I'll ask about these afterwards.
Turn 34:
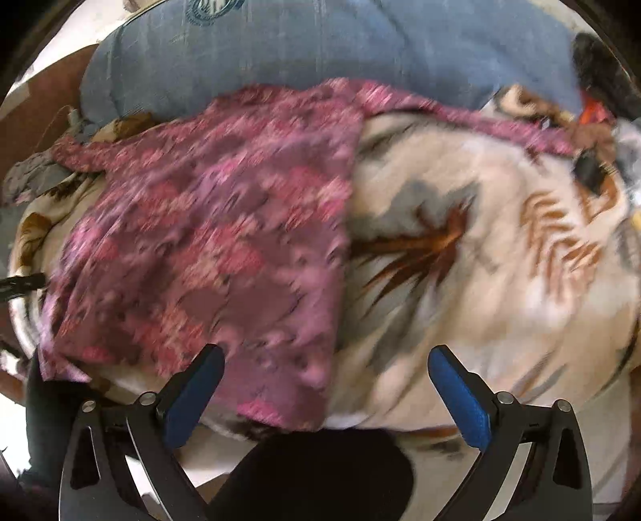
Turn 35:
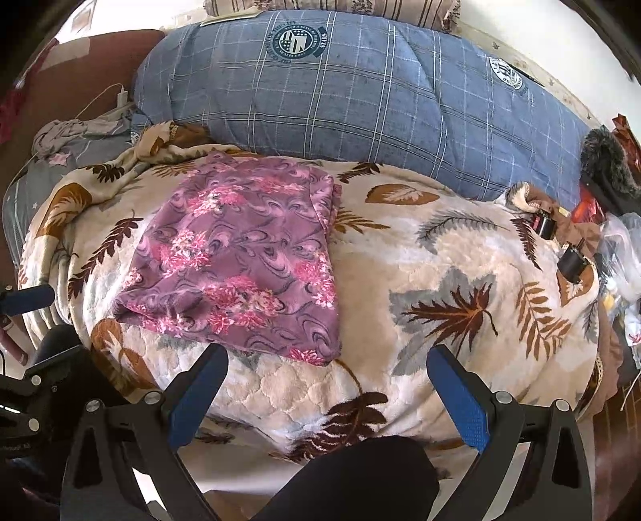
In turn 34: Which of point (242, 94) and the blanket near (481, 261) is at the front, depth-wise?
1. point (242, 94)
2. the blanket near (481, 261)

2

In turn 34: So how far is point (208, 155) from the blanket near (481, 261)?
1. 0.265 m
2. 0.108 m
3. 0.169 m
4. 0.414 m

1

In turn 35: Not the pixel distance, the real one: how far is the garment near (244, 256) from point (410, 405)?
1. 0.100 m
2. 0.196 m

2

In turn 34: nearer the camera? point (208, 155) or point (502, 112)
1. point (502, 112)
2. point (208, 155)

2

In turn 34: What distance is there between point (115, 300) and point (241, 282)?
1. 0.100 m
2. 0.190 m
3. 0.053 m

1

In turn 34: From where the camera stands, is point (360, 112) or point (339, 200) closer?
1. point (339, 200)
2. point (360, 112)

1

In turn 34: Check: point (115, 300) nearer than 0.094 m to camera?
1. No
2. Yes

1

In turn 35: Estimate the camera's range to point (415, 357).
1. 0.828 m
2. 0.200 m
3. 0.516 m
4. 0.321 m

2

